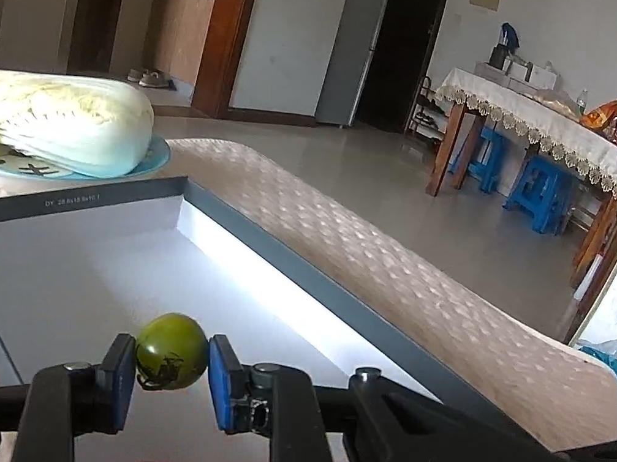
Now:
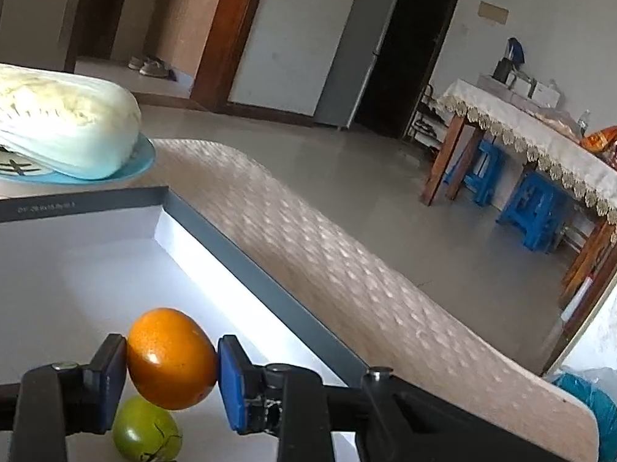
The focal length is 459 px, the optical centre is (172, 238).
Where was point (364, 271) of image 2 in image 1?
[380, 251]
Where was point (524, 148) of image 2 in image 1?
[525, 131]
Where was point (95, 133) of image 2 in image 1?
[112, 131]
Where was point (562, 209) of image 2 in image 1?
[567, 190]
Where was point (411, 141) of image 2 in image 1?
[413, 134]
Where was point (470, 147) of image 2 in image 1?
[472, 136]
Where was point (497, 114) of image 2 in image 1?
[496, 99]
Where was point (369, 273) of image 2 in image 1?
[385, 252]
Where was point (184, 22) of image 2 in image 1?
[180, 32]
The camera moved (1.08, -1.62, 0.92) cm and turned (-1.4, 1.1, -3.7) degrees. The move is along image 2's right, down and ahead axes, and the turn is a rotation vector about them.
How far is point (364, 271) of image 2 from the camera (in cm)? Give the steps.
Match in image 1: (380, 251)
Lens distortion: too large to triangulate
Depth by eye ≈ 38.8 cm
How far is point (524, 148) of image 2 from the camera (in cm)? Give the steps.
Match in image 1: (525, 131)
Lens distortion: too large to triangulate
Depth by eye ≈ 178.8 cm
